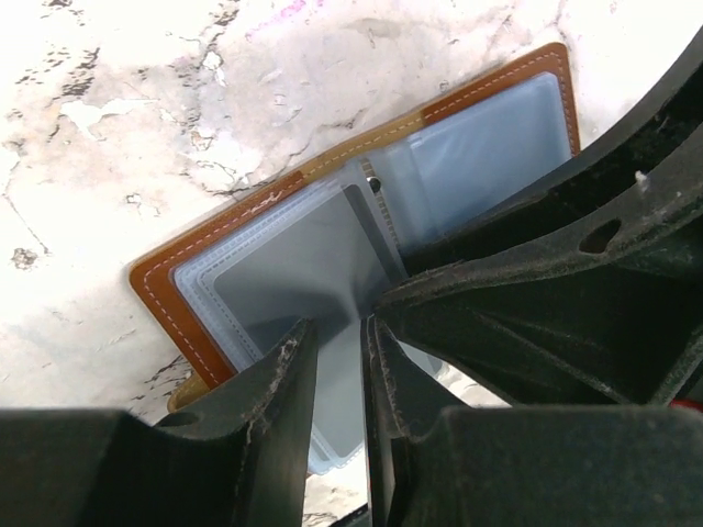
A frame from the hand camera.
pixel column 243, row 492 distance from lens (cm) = 5
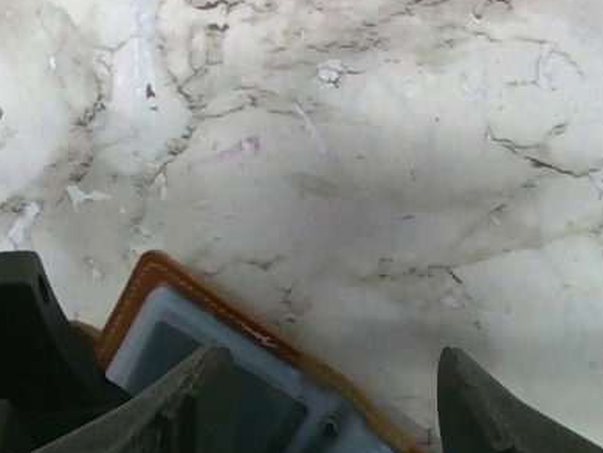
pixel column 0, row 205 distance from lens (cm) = 25
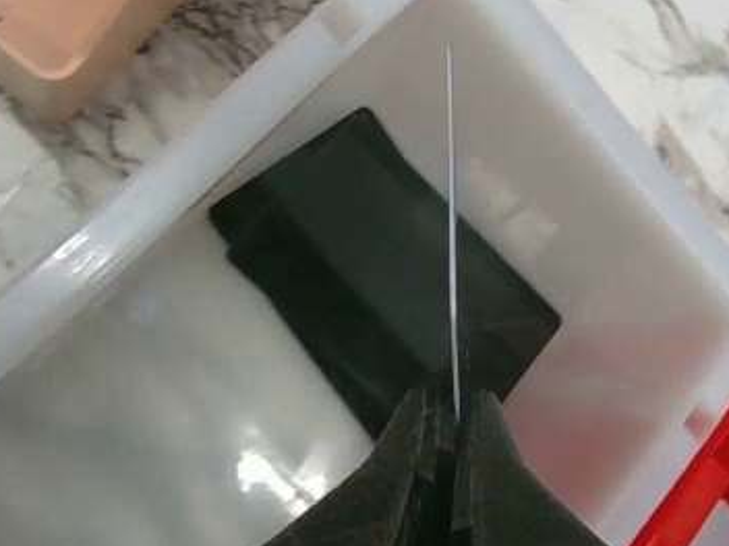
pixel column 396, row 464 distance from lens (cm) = 11
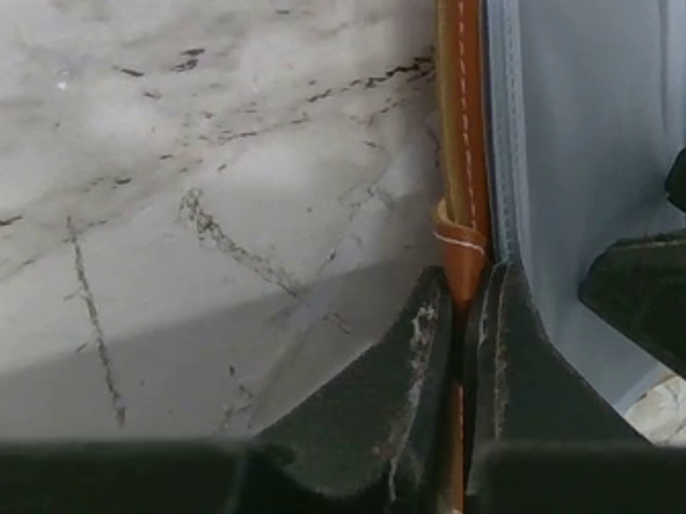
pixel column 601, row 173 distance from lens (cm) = 16
